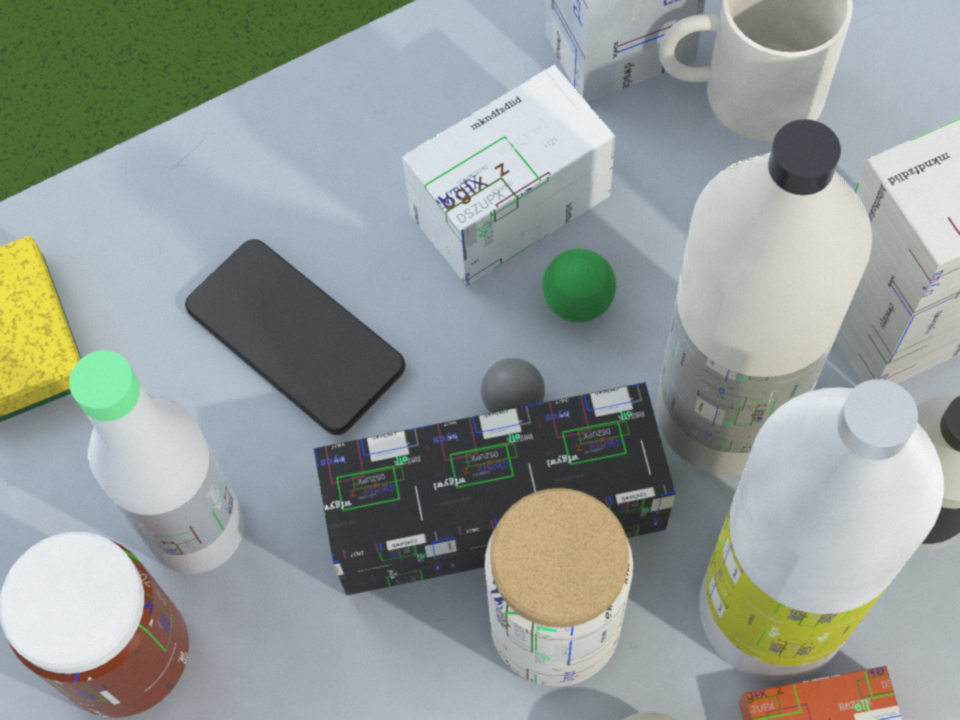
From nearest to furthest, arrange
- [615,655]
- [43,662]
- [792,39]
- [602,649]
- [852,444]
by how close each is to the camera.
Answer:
[852,444] → [43,662] → [602,649] → [615,655] → [792,39]

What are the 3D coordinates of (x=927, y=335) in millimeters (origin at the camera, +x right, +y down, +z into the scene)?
(262, -14, 920)

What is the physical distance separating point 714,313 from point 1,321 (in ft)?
1.534

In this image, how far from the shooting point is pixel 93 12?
193.3 centimetres

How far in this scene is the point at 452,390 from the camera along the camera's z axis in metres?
0.992

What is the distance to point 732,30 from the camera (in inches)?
38.52

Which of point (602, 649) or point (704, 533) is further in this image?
point (704, 533)

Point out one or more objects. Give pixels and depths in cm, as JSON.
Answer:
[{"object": "bottle", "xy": [819, 527], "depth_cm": 69.0}]

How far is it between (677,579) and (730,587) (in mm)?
119

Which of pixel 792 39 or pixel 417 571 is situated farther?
pixel 792 39

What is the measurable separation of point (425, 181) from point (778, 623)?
0.347 metres

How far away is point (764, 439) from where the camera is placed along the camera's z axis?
71.8cm

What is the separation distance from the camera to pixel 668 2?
100.5 centimetres

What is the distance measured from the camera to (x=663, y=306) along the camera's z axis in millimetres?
1011

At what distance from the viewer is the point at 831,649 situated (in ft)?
2.824

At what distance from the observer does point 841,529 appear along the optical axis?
2.250ft

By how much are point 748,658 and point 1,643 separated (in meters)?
0.439

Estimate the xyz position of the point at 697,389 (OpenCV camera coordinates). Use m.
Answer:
(0.120, 0.016, 0.870)
